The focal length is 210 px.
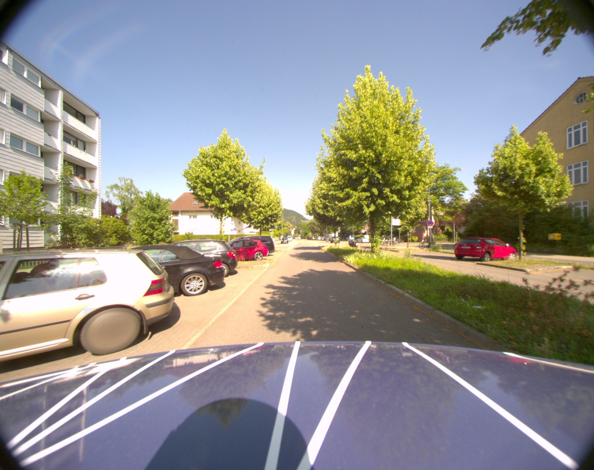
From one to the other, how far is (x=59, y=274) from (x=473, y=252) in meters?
16.8

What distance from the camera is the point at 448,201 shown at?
1849 inches

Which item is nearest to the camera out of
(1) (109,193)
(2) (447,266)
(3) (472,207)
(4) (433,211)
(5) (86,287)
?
(5) (86,287)

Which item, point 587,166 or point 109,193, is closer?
point 587,166

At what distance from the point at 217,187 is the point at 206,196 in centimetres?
101

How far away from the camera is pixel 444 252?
20.1 m

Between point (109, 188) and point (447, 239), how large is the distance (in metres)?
77.6

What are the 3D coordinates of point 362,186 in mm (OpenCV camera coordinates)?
(2809, -2204, 9131)

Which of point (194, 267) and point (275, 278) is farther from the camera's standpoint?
point (275, 278)

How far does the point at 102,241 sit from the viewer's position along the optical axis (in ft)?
57.3

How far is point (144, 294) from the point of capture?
3.12m

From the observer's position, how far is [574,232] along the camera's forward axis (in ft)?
51.4

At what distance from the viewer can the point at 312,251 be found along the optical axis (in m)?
20.5

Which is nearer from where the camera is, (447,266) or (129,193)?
(447,266)

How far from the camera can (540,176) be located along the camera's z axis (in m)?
9.81

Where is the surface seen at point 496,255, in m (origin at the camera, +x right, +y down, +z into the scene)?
(11.97, 1.12, 12.60)

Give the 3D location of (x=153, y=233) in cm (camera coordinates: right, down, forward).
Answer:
(-1654, -47, 2389)

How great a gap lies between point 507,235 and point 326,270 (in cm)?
2105

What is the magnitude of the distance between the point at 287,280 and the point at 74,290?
579 cm

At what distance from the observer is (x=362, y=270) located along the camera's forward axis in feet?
27.3

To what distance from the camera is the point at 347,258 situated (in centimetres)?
1121

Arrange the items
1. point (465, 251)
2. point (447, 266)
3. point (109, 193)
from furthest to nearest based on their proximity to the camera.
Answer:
point (109, 193)
point (465, 251)
point (447, 266)

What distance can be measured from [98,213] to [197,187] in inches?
792
